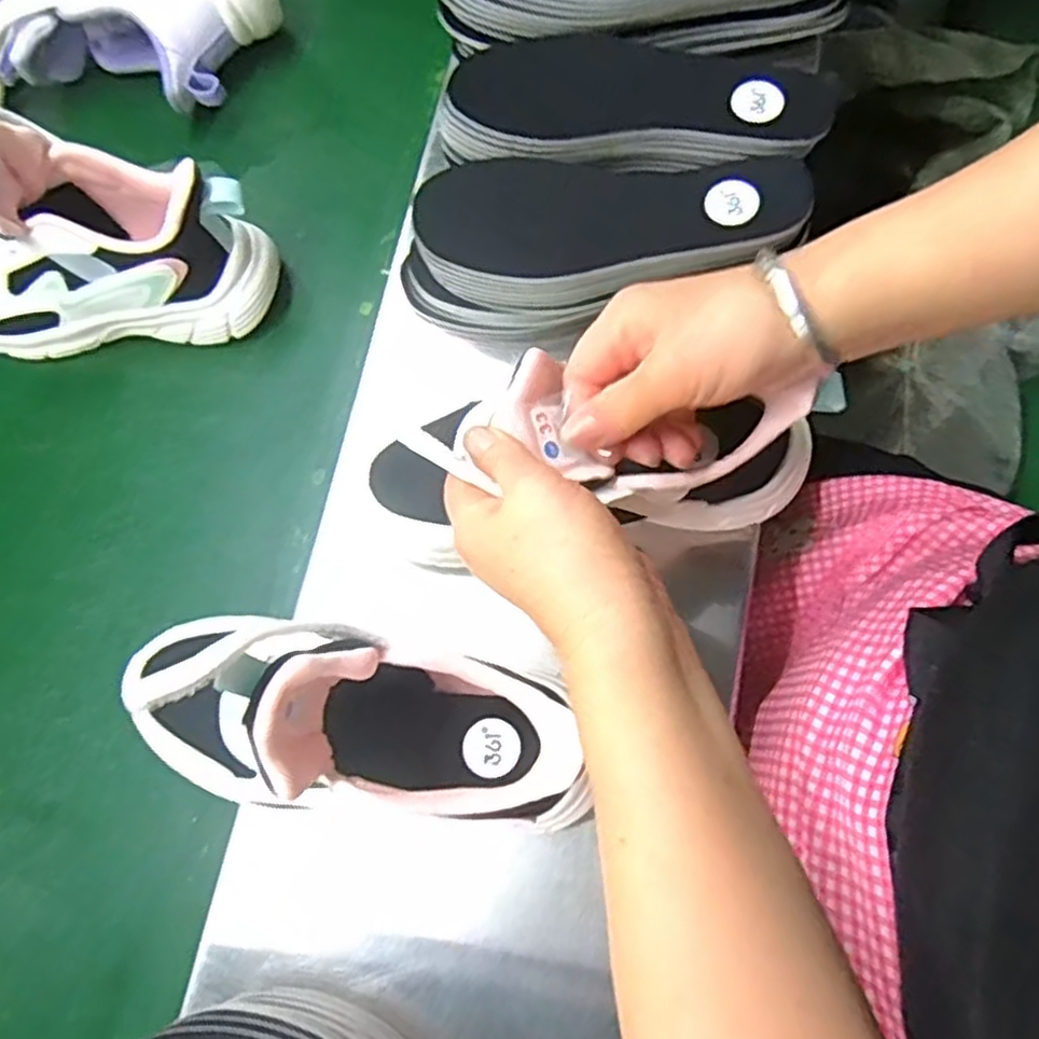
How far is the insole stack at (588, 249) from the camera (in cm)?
43.2
